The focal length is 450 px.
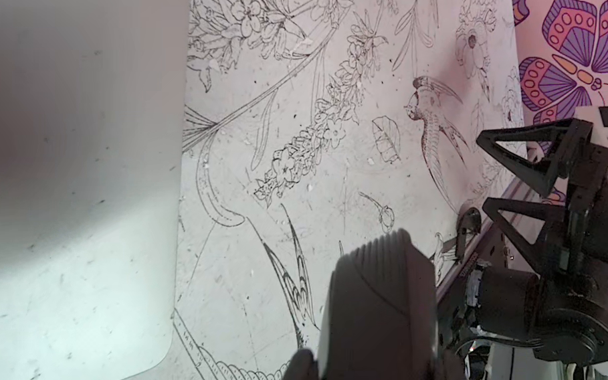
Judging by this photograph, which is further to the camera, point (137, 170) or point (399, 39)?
point (399, 39)

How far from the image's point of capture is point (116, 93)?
0.197 meters

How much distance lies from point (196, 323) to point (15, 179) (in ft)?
0.338

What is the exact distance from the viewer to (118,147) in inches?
7.83

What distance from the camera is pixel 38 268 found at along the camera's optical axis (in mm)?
186

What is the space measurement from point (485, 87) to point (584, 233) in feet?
0.777

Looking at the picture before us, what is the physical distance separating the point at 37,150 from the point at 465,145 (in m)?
0.403

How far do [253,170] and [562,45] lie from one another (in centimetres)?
55.3

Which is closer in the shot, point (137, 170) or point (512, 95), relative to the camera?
point (137, 170)

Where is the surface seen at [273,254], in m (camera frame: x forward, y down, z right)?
(0.274, 0.033, -0.016)

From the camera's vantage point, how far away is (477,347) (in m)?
0.503

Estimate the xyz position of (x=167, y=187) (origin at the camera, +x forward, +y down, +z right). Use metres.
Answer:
(0.219, -0.003, -0.060)

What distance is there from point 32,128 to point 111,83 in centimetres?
3.2

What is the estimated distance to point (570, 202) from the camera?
1.055 ft

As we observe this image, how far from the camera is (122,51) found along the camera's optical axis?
196 millimetres

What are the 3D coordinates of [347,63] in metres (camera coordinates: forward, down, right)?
(0.312, -0.085, 0.031)

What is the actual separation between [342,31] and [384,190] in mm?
123

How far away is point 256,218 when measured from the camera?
26.3cm

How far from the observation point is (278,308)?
28.1 centimetres

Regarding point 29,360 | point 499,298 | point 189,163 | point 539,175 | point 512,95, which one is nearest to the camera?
point 29,360

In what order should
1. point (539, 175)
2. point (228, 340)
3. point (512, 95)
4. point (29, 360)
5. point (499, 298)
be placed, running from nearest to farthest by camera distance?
point (29, 360) < point (228, 340) < point (539, 175) < point (499, 298) < point (512, 95)

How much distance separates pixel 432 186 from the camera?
421 millimetres

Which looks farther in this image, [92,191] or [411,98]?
[411,98]
